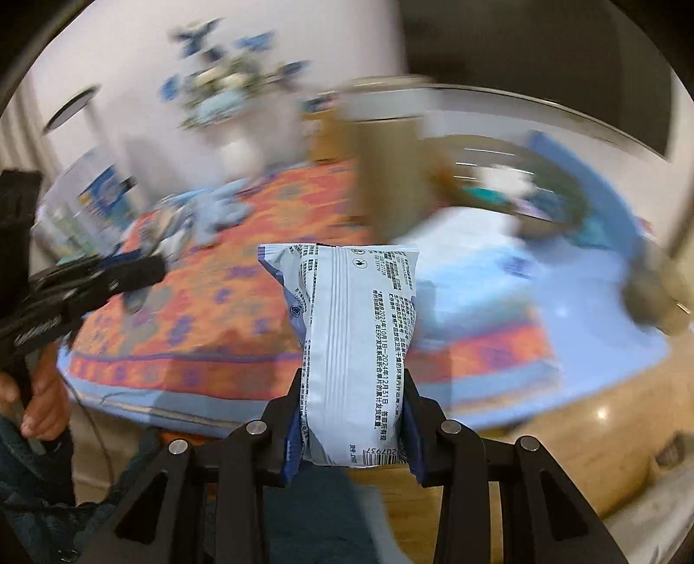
(1) the depth at the surface at (544,338)?
Solution: It's 8.4 in away.
(2) So is the surface at (242,443) further from the camera than 6 in, would you say? Reply YES or NO.
Solution: NO
(3) In terms of depth, which comes first from the camera: the surface at (195,366) or the surface at (204,425)?
Solution: The surface at (204,425) is closer to the camera.
(4) what's the gap in depth from the surface at (316,411) to the surface at (134,227)
Solution: It's 15.9 in farther away.
(5) what depth is the surface at (416,208) at
Solution: Depth: 8.8 in.
